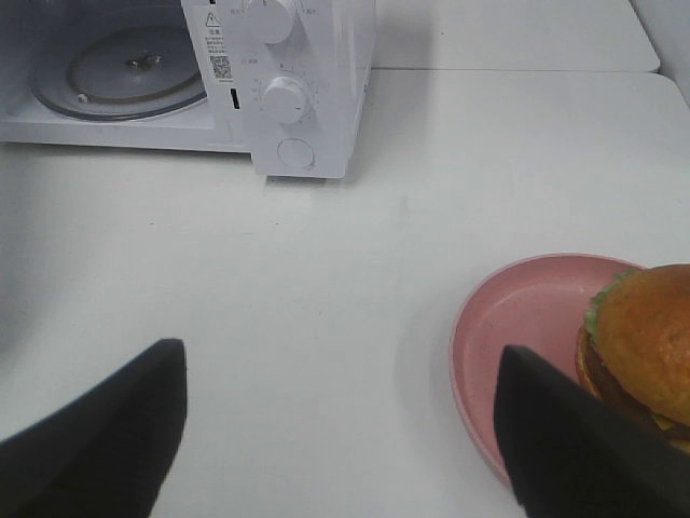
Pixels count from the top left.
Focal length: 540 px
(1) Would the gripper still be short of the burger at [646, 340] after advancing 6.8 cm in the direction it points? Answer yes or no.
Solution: Yes.
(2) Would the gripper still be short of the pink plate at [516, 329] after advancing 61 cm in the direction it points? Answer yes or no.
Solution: No.
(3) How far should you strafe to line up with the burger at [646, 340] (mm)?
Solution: 167 mm right.
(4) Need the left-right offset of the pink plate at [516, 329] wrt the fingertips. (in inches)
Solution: 5.3 in right.
